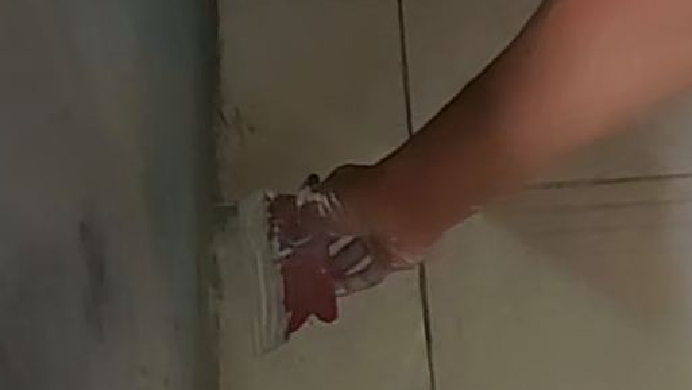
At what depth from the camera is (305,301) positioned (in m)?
0.604

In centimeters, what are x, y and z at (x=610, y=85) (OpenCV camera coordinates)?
(11.8, -4.9, 37.6)

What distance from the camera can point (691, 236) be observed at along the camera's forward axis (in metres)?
0.810

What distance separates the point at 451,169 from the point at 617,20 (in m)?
0.151

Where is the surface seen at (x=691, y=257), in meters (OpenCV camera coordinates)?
(0.333, 0.060, 0.808)

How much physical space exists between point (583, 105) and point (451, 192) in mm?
118

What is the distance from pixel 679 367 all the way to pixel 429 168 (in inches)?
16.97

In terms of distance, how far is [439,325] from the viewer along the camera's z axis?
2.587 ft

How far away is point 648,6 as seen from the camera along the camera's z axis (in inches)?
13.60

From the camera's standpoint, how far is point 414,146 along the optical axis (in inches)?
19.57

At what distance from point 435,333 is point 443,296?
36mm

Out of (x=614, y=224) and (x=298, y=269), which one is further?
(x=614, y=224)

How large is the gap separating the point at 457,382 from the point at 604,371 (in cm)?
14.0

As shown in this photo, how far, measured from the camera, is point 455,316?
2.597 feet

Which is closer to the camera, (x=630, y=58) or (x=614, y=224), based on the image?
(x=630, y=58)

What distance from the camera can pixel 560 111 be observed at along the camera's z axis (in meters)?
0.396

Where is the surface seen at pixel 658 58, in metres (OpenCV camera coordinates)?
(0.134, -0.058, 0.360)

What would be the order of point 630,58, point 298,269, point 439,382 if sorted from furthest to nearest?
point 439,382 → point 298,269 → point 630,58

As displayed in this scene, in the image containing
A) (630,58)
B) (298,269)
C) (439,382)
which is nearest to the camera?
(630,58)

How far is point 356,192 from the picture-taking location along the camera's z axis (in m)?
0.518

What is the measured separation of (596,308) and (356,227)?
1.219 feet

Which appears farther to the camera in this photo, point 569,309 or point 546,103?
point 569,309

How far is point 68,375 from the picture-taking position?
1.436 feet
